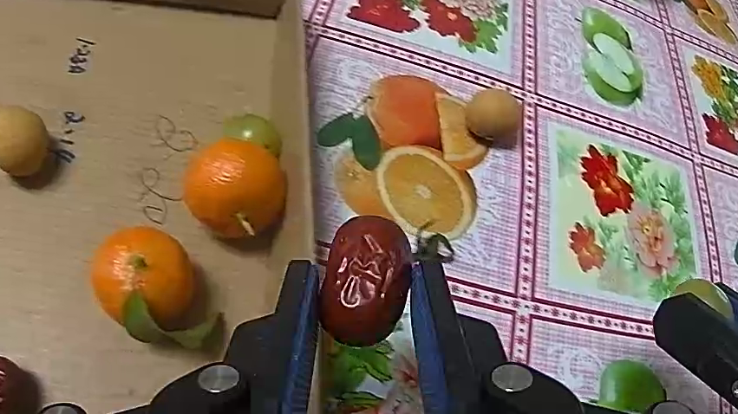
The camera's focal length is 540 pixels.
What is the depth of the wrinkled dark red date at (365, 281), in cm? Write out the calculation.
Real size ≈ 3.1 cm
Opposite edges: (356, 346), (376, 216)
Apparent size = √((376 - 356)² + (346 - 216)²) = 132 px
Depth = focal length × real size / apparent size = 540 × 3.1 / 132 = 12.7 cm
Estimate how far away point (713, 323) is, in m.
0.122
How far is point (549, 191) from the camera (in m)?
0.248
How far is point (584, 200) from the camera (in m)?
0.250
